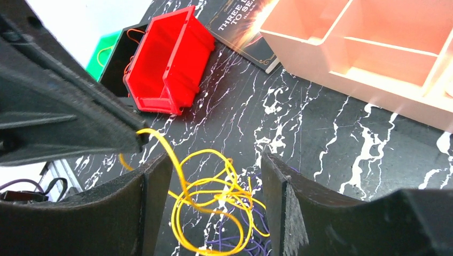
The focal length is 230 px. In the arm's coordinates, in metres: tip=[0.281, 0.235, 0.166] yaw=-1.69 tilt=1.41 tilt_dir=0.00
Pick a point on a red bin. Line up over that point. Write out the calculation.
Red bin: pixel (153, 70)
Going straight down, the gripper lands at: (295, 198)
Offset right in the image ≈ -0.225 m
Offset up in the image ≈ 0.268 m
Image right, in the arm's axes = (cos(yaw), sin(yaw)) = (cos(-1.69), sin(-1.69)) = (-0.119, -0.993)
Image up, in the arm's axes = (-sin(yaw), cos(yaw)) = (0.993, -0.119)
Move = offset right × image right + offset up × image up = -0.225 × (-0.119, -0.993) + 0.268 × (0.993, -0.119) = (0.293, 0.192) m
Target = tip + move = (0.281, 0.235) + (0.293, 0.192) = (0.574, 0.427) m
Length of the move = √(0.293² + 0.192²) = 0.350 m
Lined up before the move (within 0.02 m)? 0.350 ≥ 0.02, so no
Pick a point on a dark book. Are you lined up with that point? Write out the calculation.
Dark book: pixel (236, 22)
Going straight down, the gripper lands at: (295, 198)
Offset right in the image ≈ -0.051 m
Offset up in the image ≈ 0.314 m
Image right, in the arm's axes = (cos(yaw), sin(yaw)) = (cos(-1.69), sin(-1.69)) = (-0.119, -0.993)
Image up, in the arm's axes = (-sin(yaw), cos(yaw)) = (0.993, -0.119)
Move = offset right × image right + offset up × image up = -0.051 × (-0.119, -0.993) + 0.314 × (0.993, -0.119) = (0.318, 0.013) m
Target = tip + move = (0.281, 0.235) + (0.318, 0.013) = (0.599, 0.248) m
Length of the move = √(0.318² + 0.013²) = 0.318 m
Lined up (within 0.02 m)? 0.318 ≥ 0.02, so no
